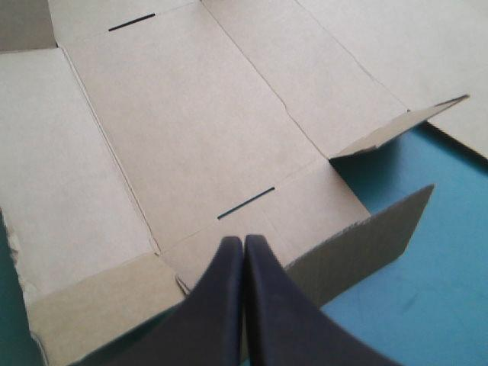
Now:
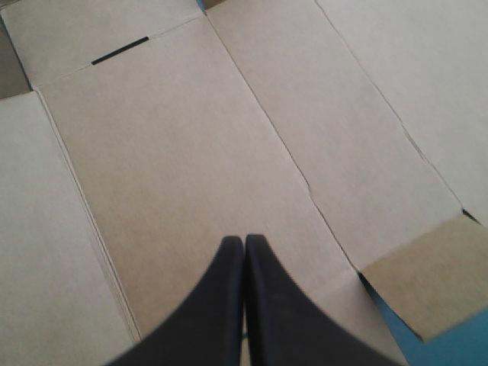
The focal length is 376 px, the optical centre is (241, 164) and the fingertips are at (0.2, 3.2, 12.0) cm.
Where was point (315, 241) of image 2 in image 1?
[292, 140]
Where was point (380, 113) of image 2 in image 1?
[338, 54]
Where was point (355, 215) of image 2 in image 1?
[323, 121]
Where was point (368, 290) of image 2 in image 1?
[338, 171]
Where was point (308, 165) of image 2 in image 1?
[283, 92]
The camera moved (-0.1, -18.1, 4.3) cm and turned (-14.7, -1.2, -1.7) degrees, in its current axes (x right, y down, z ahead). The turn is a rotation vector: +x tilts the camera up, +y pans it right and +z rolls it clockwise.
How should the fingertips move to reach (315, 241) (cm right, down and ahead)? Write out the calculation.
In image 1: (292, 140)
Lens distortion: small
With the camera's turn undone = (292, 140) rotated by (14.7, 1.2, 1.7) degrees = (305, 41)
Shift in y = 41 - 241 = -200 px
Pixels from centre = 41 - 164 = -123 px
Depth = (focal length * move down - pixels from centre * move ahead) / shift = (376 * (-18.1) - (-123) * 4.3) / (-200) = (-6805.6 - (-528.9)) / (-200) = -6276.7 / (-200) = 31.4 cm
Right of the camera = (x - centre x) * depth / focal length = (315 - 241) * 31.4 / 376 = 6.2 cm
Down from the camera = (y - centre y) * depth / focal length = (241 - 164) * 31.4 / 376 = 6.4 cm
Offset = (right, down, depth) - fingertips = (6.2, 6.4, 31.4) - (0.2, 3.2, 12.0) = (6.0, 3.2, 19.4) cm
Would closing now pinch that exact spot? no
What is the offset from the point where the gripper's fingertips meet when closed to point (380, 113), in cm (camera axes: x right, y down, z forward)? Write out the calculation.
In image 1: (338, 54)
Lens distortion: small
With the camera's turn undone = (338, 54) rotated by (14.7, 1.2, 1.7) degrees = (364, -59)
Shift in y = -59 - 113 = -172 px
Pixels from centre = -59 - 164 = -223 px
Depth = (focal length * move down - pixels from centre * move ahead) / shift = (376 * (-18.1) - (-223) * 4.3) / (-172) = (-6805.6 - (-958.9)) / (-172) = -5846.7 / (-172) = 34.0 cm
Right of the camera = (x - centre x) * depth / focal length = (380 - 241) * 34.0 / 376 = 12.6 cm
Down from the camera = (y - centre y) * depth / focal length = (113 - 164) * 34.0 / 376 = -4.6 cm
Offset = (right, down, depth) - fingertips = (12.6, -4.6, 34.0) - (0.2, 3.2, 12.0) = (12.4, -7.8, 22.0) cm
Would closing now pinch that exact spot? no
